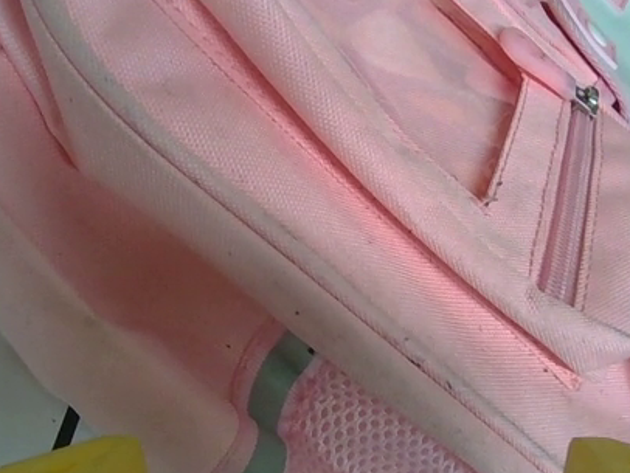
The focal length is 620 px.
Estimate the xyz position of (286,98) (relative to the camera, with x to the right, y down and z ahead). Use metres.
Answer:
(-0.006, -0.028, 0.125)

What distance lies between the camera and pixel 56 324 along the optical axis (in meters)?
0.12

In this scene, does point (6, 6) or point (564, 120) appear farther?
point (564, 120)

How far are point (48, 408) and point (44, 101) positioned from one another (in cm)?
8.3

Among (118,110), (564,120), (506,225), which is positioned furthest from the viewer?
(564,120)

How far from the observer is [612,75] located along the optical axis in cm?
22.6

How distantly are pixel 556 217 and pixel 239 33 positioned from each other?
93mm

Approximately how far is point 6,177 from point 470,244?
3.73 inches

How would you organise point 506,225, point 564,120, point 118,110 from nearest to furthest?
point 118,110 → point 506,225 → point 564,120

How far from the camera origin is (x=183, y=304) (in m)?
0.13

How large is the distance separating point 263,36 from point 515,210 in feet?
0.25

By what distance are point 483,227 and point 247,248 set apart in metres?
0.06

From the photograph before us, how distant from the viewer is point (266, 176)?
11.9 cm

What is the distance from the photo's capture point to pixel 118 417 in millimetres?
122

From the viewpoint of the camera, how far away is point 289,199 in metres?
0.12

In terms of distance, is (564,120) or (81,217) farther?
(564,120)

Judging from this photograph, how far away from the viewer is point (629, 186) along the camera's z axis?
0.18 meters

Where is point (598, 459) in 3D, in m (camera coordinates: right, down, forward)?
(0.038, 0.030, 0.081)

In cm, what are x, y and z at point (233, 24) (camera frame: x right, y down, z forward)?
(-1.6, -4.2, 12.3)

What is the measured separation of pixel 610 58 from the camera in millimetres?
233

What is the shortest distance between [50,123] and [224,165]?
0.04 m

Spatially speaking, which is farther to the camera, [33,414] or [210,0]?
[33,414]

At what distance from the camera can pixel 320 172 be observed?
0.407 ft
